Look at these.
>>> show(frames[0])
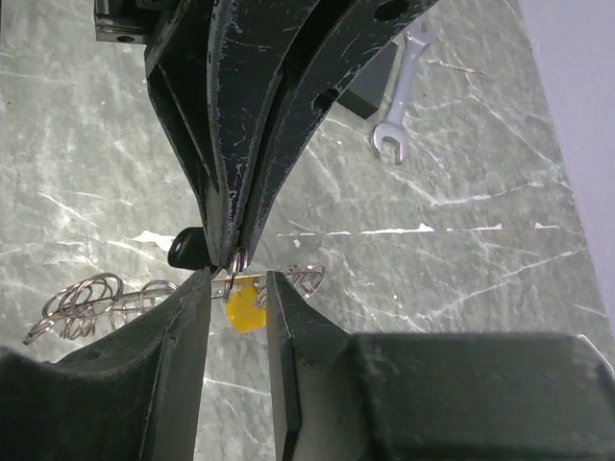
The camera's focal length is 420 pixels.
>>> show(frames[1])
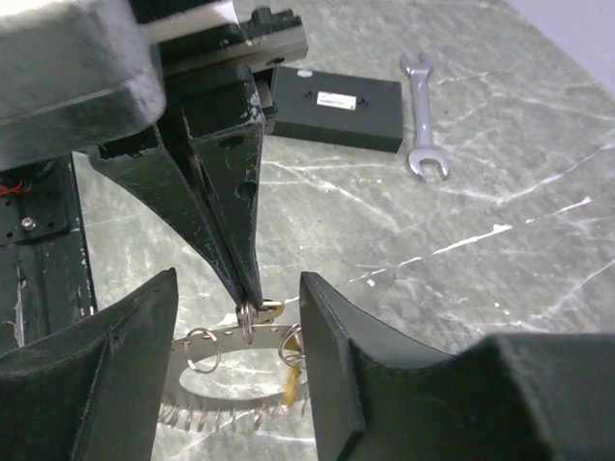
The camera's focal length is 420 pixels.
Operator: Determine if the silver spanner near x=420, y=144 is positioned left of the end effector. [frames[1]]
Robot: no
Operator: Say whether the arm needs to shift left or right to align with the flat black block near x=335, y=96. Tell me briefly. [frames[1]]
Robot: It's right for the flat black block near x=335, y=96.
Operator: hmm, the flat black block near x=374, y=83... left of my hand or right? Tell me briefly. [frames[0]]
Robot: Right!
